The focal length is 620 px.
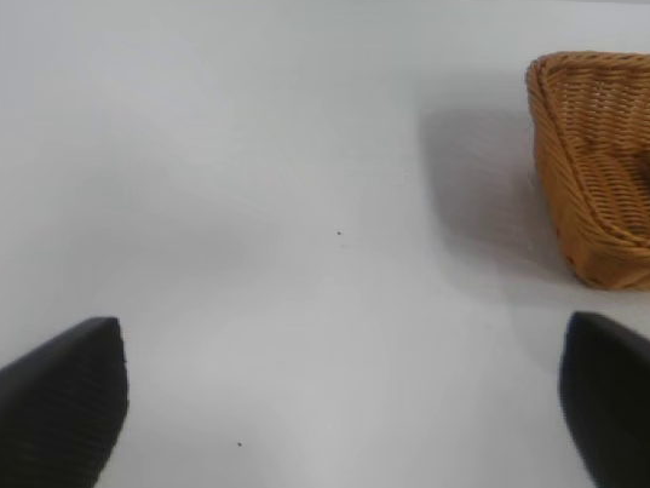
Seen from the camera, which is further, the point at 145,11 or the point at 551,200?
the point at 145,11

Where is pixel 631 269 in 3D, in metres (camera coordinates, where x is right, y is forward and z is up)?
(0.194, 0.391, -0.016)

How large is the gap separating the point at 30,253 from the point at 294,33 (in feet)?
1.09

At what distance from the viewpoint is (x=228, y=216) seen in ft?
1.57

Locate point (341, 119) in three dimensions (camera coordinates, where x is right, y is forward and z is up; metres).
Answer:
(0.015, 0.553, 0.111)

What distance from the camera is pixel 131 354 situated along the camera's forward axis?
0.41 metres

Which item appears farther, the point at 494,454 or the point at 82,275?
the point at 82,275

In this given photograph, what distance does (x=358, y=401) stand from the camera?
1.281 feet

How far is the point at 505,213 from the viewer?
0.49 metres

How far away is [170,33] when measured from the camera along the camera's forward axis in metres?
0.62

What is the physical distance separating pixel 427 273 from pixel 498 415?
0.11m

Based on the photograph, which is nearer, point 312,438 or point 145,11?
point 312,438

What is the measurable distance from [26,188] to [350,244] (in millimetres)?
251

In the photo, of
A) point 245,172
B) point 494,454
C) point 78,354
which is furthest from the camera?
point 245,172

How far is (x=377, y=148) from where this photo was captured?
532mm

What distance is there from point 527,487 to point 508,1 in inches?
20.77

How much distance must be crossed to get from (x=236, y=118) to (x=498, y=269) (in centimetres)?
25.8

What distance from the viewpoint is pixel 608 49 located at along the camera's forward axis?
63.6cm

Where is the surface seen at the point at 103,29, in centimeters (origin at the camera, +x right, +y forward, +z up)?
(-21.5, 61.7, 20.9)

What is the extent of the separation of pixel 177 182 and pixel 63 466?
16.23 inches

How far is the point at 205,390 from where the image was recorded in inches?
15.42

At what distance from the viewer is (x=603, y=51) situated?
2.082 feet

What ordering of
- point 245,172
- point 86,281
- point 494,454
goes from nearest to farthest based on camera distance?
1. point 494,454
2. point 86,281
3. point 245,172
